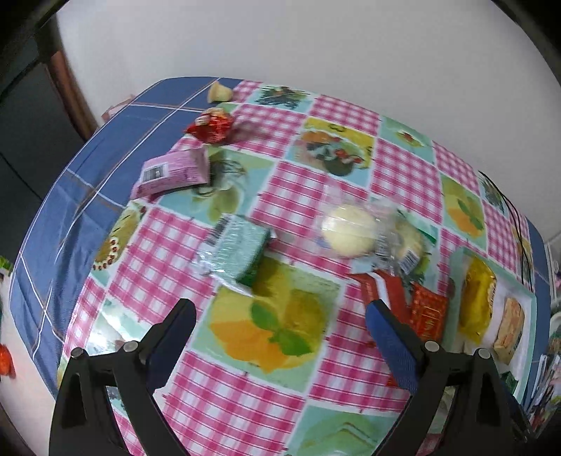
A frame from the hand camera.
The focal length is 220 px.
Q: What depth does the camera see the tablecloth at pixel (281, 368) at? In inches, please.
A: 6.9
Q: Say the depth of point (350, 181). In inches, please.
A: 10.4
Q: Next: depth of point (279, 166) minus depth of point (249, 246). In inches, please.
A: 2.9
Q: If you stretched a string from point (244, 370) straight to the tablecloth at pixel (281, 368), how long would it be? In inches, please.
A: 1.3
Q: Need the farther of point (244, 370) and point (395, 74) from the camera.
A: point (395, 74)
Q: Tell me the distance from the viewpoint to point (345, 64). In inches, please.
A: 11.3
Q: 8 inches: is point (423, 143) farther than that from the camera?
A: Yes.
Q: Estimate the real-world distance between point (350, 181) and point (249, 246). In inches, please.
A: 6.3
